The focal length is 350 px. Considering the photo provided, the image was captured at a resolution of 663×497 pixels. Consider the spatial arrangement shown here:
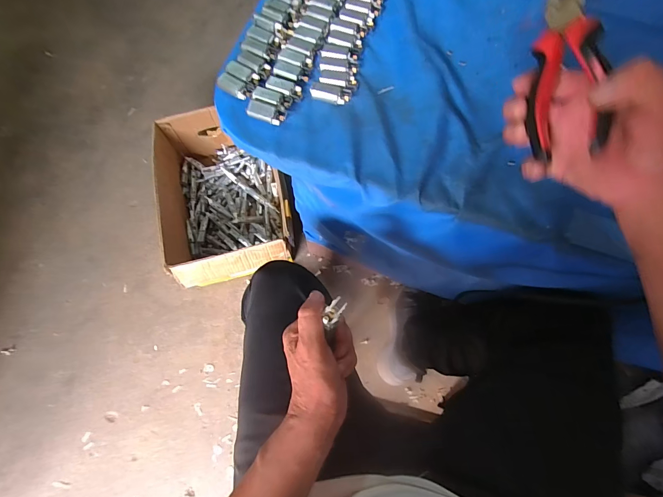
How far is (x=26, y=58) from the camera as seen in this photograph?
1233 millimetres

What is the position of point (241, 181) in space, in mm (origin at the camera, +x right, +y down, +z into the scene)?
(-274, -205, 1057)

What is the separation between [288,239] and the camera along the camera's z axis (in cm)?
84.4

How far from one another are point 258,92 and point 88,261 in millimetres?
899

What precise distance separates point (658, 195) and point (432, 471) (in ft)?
1.224

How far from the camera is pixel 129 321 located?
3.177 ft

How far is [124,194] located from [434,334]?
0.978 metres

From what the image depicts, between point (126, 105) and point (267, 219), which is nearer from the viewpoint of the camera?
point (267, 219)

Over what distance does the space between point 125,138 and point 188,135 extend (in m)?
0.285

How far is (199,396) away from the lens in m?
0.894

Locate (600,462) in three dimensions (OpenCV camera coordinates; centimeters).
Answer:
(30.6, 24.4, 39.5)

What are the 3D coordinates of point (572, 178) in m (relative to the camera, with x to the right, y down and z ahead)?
(0.205, -0.059, 0.294)

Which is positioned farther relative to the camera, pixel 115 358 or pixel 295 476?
pixel 115 358

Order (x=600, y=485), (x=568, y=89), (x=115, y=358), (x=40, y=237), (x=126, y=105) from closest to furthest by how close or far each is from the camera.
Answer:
(x=568, y=89) → (x=600, y=485) → (x=115, y=358) → (x=40, y=237) → (x=126, y=105)

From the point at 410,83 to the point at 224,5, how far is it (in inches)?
44.42

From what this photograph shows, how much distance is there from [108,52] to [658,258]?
1.605m

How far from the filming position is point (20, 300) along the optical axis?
3.182 ft

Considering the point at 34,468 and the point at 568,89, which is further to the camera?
the point at 34,468

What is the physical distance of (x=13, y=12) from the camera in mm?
1286

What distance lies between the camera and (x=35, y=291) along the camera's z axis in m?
0.976

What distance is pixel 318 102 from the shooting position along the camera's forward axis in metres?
0.416

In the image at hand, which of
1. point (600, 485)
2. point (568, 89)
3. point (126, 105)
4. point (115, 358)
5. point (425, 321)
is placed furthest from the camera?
point (126, 105)

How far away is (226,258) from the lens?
823mm
